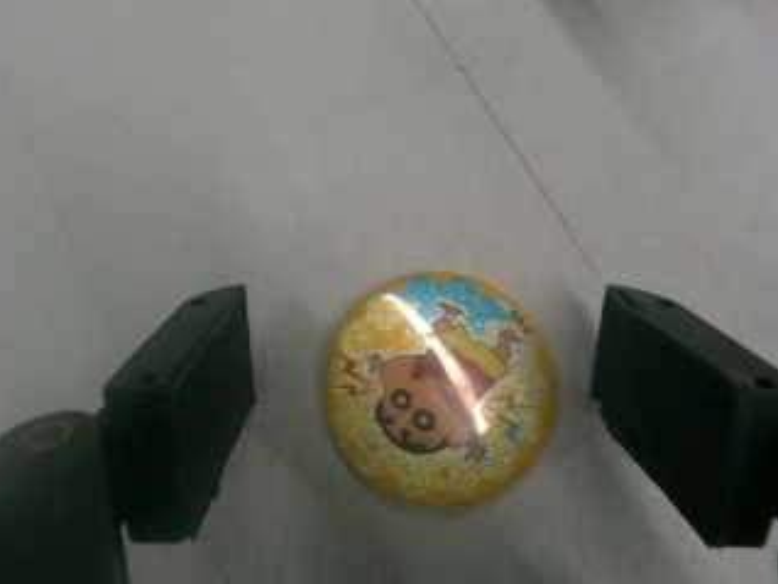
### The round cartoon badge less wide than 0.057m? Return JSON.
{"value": true}

